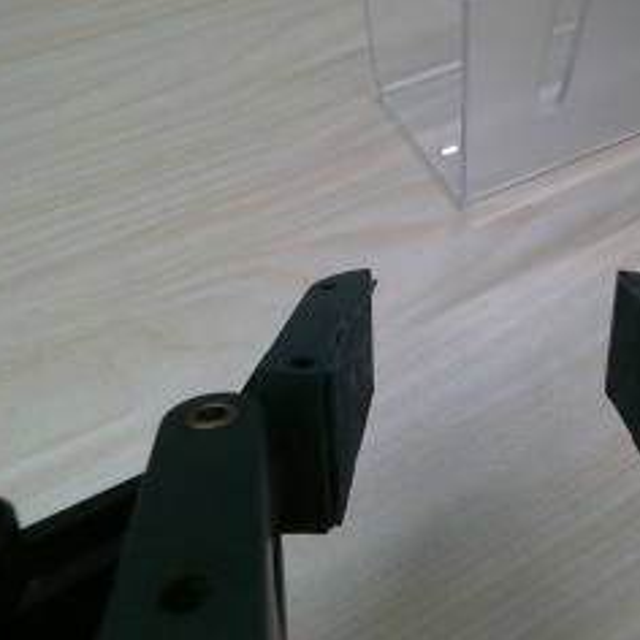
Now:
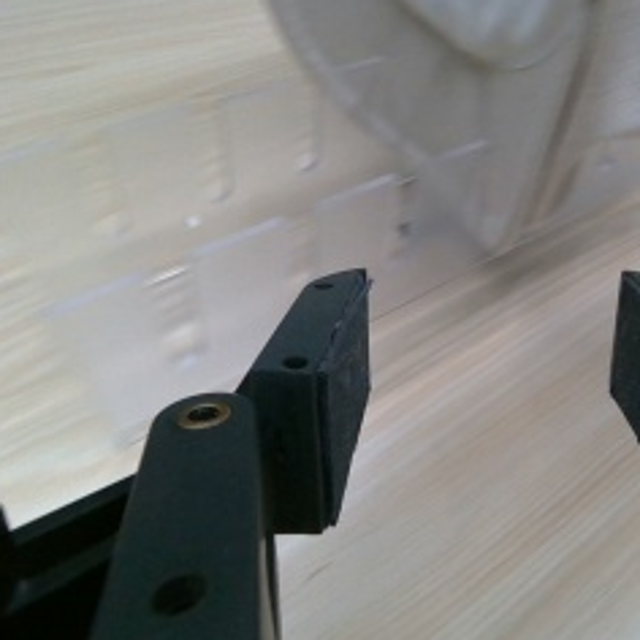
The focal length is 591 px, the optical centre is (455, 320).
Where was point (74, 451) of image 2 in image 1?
[411, 208]
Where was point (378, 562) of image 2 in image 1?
out of view
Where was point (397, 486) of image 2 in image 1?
out of view
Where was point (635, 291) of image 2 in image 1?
on the gripper
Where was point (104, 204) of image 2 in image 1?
out of view
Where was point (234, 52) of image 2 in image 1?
out of view
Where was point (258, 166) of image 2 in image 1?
out of view
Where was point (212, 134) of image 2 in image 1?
out of view
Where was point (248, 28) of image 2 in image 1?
out of view
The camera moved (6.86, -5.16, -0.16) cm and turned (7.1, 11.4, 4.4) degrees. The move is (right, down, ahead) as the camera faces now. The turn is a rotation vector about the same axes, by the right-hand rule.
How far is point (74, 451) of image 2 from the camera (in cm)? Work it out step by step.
Same point in image 1: (411, 208)
Lens distortion: small
Corrected for the turn = (411, 208) rotated by (-7.1, -11.4, -4.4) degrees = (285, 288)
Shift in x = 285 - 74 = 211 px
Pixels from centre = 285 - 455 = -170 px
Depth = (focal length * move right - pixels from centre * move ahead) / shift = (591 * 6.86 - (-170) * (-0.16)) / 211 = (4054.26 - 27.2) / 211 = 4027.06 / 211 = 19.1 cm
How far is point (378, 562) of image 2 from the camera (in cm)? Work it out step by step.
Same point in image 1: out of view, so can't triangulate
Depth by eye ~ 17.7 cm
